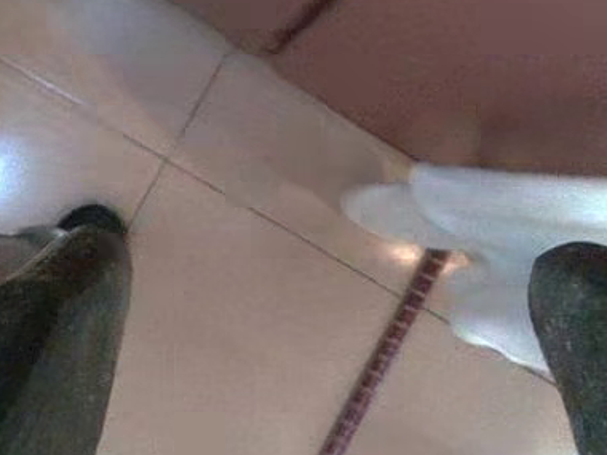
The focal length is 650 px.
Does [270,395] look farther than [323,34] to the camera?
Yes

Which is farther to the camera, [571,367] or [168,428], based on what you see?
[168,428]

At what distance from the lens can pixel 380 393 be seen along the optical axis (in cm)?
72.0

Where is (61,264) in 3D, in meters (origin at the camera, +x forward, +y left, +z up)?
(0.081, 0.031, -0.005)

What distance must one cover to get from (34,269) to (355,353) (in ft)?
2.152

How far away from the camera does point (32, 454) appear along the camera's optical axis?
6.4 cm

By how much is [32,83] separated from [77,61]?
48mm

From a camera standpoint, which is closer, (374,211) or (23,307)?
(23,307)

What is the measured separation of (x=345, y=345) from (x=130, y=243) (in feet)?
0.844

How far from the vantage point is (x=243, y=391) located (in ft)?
2.248

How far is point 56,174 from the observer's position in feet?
2.042

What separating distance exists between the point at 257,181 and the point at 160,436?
0.934 ft

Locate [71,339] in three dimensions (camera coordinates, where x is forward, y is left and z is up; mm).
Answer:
(72, 26, -13)

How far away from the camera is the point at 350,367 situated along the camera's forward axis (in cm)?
71.4

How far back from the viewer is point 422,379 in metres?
0.731

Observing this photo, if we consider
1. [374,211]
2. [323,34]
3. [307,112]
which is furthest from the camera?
[307,112]

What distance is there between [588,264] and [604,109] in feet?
1.036

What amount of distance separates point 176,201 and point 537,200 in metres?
0.395

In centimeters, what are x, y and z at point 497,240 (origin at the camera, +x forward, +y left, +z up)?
(40.1, -11.9, -0.8)

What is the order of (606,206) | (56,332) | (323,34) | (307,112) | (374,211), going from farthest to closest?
(307,112) > (374,211) > (323,34) > (606,206) > (56,332)

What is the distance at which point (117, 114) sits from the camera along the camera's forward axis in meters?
0.632

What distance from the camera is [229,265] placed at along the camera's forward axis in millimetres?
672

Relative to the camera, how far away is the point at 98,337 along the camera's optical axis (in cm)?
8.3
